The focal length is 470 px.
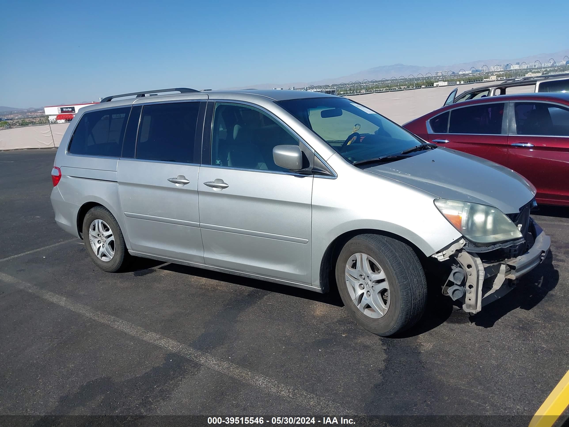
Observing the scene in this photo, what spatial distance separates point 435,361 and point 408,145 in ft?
6.56

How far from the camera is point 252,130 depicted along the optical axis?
13.5 feet

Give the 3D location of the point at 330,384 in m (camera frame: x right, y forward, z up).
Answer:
(0.30, 3.03, -1.11)

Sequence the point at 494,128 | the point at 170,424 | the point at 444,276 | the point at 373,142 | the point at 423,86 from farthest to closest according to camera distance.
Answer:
the point at 423,86 → the point at 494,128 → the point at 373,142 → the point at 444,276 → the point at 170,424

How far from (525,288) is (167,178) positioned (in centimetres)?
344

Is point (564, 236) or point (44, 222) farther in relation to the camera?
point (44, 222)

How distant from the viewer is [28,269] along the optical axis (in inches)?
228

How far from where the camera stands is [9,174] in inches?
633

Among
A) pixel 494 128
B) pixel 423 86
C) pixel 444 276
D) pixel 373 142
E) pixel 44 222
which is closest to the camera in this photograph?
pixel 444 276

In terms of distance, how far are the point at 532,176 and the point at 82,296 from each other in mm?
5486

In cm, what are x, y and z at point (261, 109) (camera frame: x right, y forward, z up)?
(-20, 404, 90)

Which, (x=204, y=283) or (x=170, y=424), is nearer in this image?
(x=170, y=424)

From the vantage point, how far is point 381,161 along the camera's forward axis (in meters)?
3.76

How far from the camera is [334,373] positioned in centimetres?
314

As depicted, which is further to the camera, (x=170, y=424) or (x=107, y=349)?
(x=107, y=349)

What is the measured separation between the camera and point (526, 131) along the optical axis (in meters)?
6.07

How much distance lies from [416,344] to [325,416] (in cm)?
103

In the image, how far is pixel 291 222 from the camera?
12.2 feet

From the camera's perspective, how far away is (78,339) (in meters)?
3.89

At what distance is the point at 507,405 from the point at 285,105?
2.77 m

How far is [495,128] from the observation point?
6.30 meters

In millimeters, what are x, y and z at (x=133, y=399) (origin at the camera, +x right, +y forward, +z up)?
(-980, 3023, -1211)

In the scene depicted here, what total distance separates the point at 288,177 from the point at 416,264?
1.20 metres
